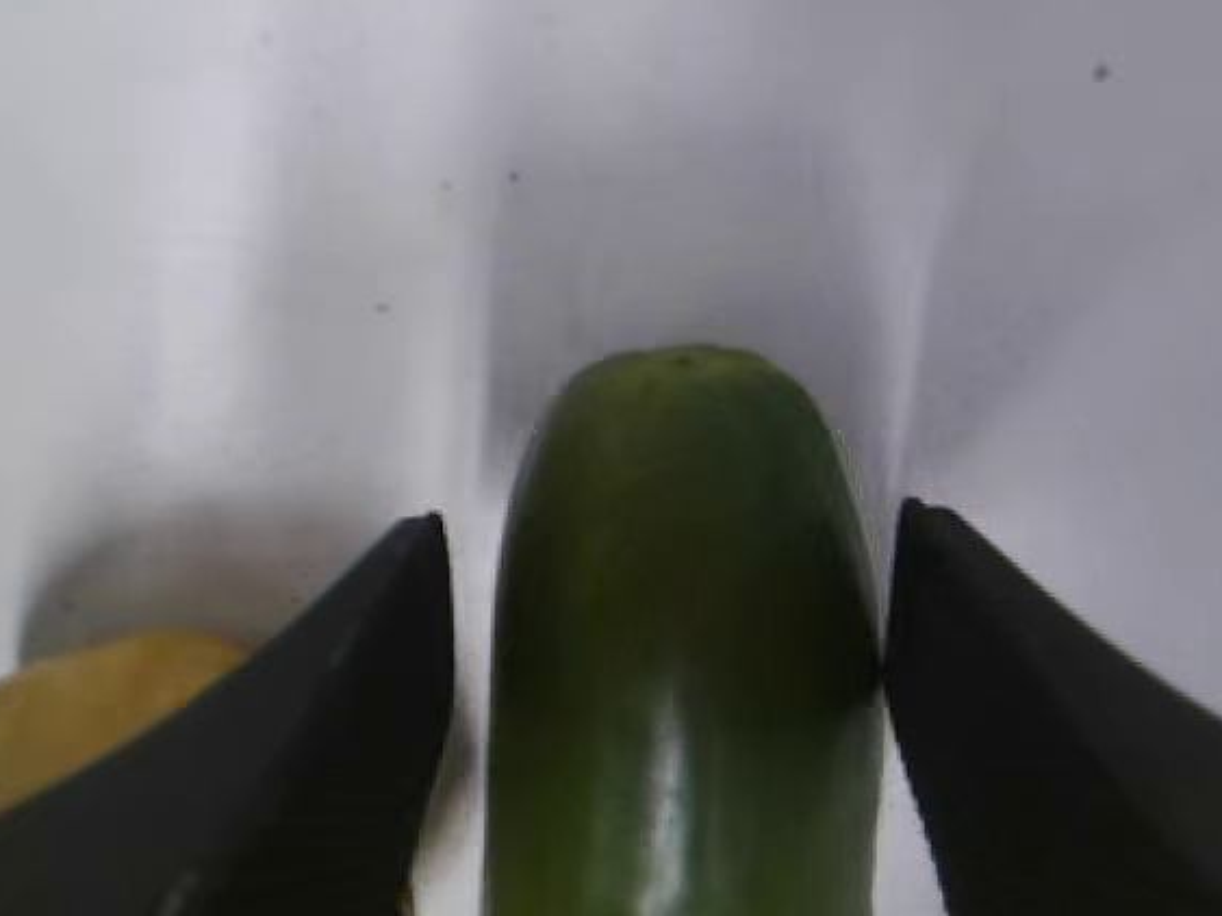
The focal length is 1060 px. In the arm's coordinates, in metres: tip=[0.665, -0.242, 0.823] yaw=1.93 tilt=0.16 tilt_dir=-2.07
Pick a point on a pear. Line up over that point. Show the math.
Pear: at (85, 710)
Spot straight below the gripper: (667, 579)
Error right in the picture ≈ -0.065 m
Error up in the picture ≈ -0.014 m
Picture right, in the arm's axes = (cos(yaw), sin(yaw)) = (cos(1.93), sin(1.93)) = (-0.352, 0.936)
Picture up, in the arm's axes = (-sin(yaw), cos(yaw)) = (-0.936, -0.352)
Move = error right * picture right + error up * picture up = -0.065 * (-0.352, 0.936) + (-0.014) * (-0.936, -0.352) = (0.036, -0.056) m
Target = tip + move = (0.665, -0.242) + (0.036, -0.056) = (0.701, -0.298) m
Length of the move = sqrt(0.036^2 + (-0.056)^2) = 0.067 m
Lined up to begin with (within 0.02 m)? 0.067 >= 0.02, so no
